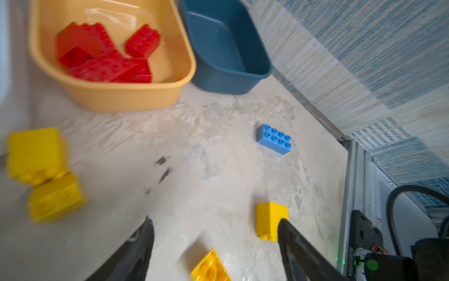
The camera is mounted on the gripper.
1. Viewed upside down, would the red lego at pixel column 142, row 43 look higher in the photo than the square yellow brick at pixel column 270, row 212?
no
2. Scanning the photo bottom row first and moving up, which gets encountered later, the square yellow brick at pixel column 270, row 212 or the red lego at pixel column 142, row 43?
the red lego
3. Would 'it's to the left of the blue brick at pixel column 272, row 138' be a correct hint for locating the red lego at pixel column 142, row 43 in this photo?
yes
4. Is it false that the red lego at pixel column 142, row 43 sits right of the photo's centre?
yes
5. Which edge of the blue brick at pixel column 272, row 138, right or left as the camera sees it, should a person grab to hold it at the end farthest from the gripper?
right
